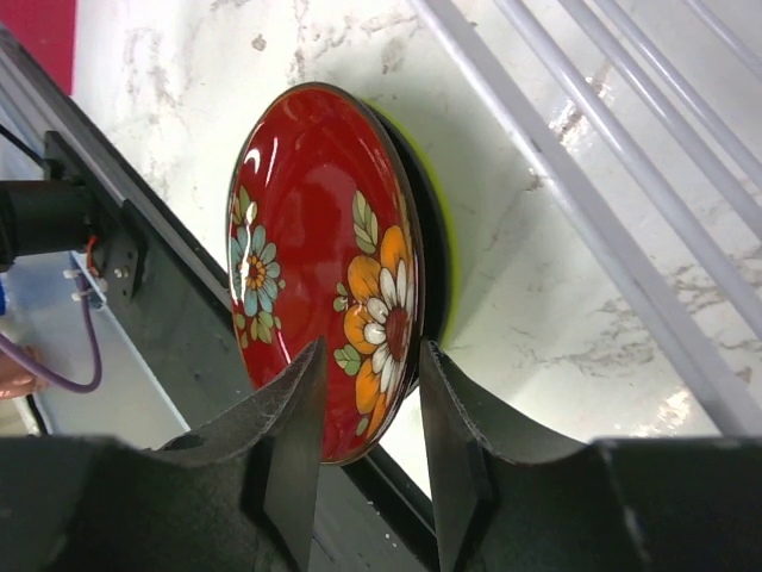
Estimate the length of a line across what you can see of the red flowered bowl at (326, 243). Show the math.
True size ~ 14.6 cm
Opposite edges: (324, 85), (353, 459)
Size in the image = sqrt((353 - 324)**2 + (459 - 85)**2) = 375 px
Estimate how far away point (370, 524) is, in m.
0.26
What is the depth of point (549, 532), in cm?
4.8
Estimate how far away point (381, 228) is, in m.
0.18
